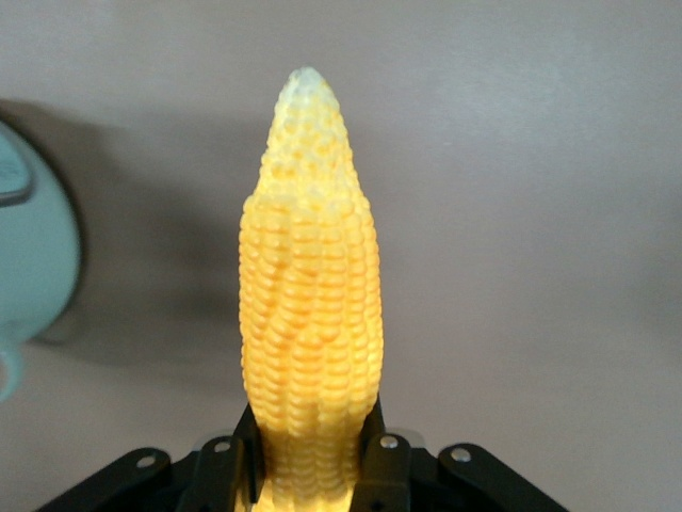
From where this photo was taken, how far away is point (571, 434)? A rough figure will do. 45 cm
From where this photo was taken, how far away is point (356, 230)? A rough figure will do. 11 cm
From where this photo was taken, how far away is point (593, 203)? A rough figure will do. 36 cm
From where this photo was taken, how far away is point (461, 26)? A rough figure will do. 33 cm
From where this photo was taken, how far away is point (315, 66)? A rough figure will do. 34 cm
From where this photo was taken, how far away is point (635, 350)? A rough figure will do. 41 cm
